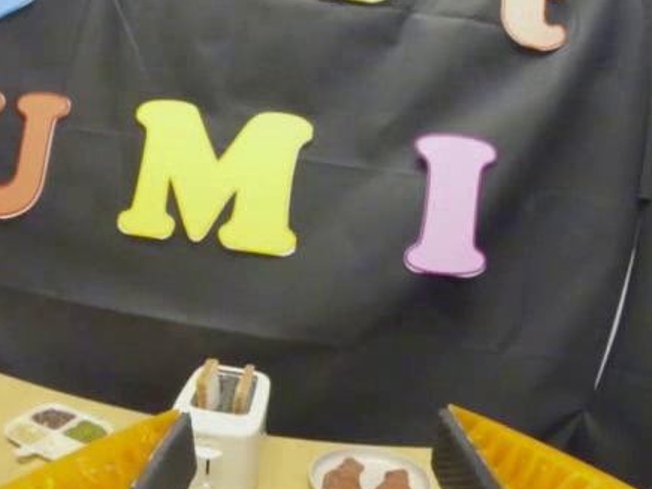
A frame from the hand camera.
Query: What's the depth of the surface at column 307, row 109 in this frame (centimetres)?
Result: 93.9 cm.
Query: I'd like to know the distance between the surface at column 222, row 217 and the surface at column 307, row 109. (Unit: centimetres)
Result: 29.9 cm.
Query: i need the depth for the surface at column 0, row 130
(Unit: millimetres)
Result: 861 mm.
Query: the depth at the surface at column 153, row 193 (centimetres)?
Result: 91.8 cm.
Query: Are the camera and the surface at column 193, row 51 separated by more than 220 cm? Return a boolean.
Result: False
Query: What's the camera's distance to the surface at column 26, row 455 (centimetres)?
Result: 58.6 cm.
